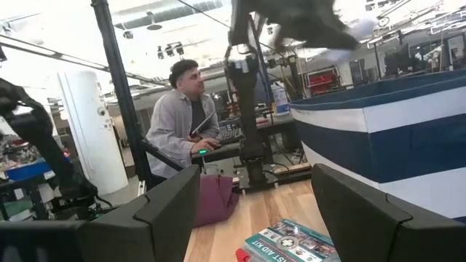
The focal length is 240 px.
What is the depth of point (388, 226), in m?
0.060
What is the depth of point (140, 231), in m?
0.053
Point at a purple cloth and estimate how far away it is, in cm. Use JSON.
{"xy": [217, 197], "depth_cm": 64.4}
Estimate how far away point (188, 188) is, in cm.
8.6
